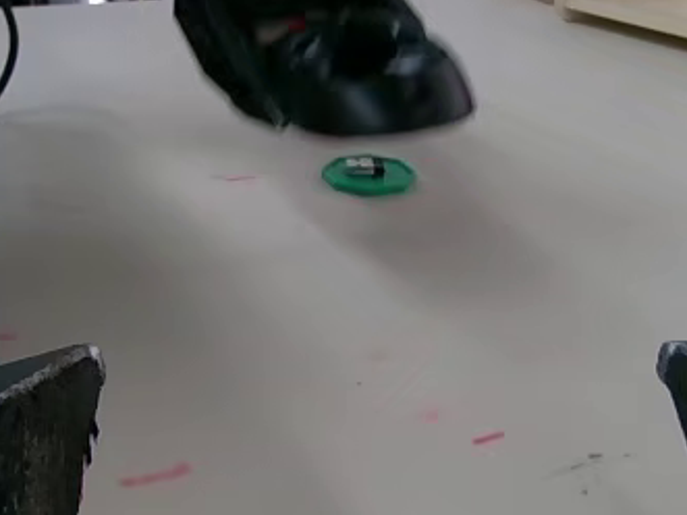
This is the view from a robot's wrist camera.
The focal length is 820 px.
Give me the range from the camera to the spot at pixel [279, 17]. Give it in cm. 30.0 cm
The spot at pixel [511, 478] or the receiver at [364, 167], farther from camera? The receiver at [364, 167]
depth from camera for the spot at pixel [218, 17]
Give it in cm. 29.1 cm
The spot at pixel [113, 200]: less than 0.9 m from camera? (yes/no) Yes
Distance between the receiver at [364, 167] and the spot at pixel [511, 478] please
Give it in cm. 23.0 cm
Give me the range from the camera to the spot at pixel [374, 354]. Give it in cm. 29.1 cm
